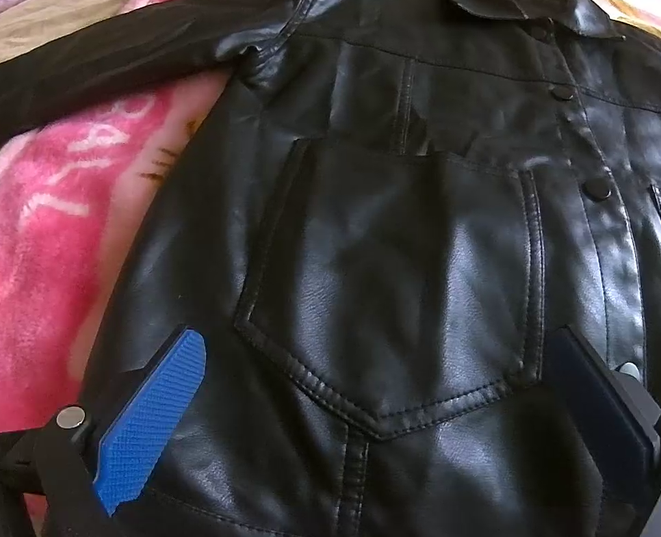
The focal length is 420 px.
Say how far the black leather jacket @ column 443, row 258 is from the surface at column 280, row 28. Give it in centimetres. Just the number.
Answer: 22.1
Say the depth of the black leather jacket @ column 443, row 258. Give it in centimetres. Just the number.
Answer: 18.3
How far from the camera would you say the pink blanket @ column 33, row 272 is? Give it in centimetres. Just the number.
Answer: 19.3
